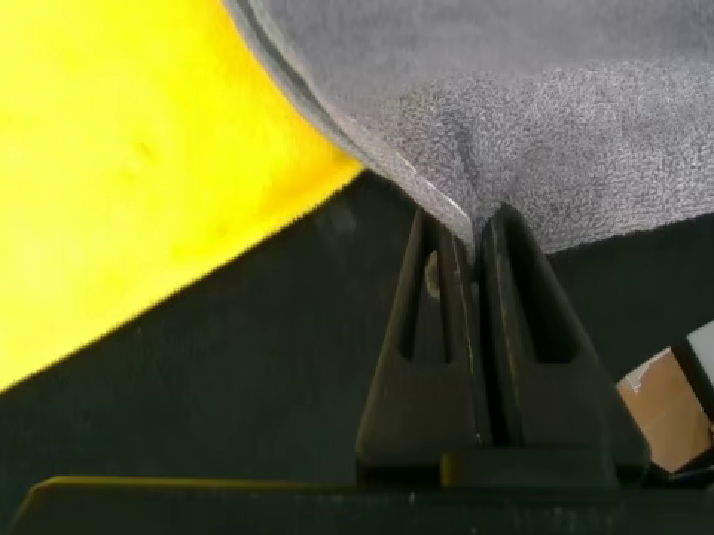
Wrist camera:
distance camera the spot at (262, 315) 249 mm
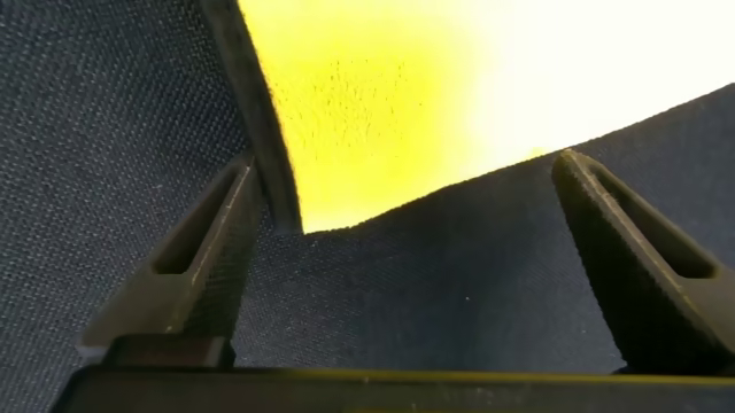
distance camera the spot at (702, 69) 156 mm
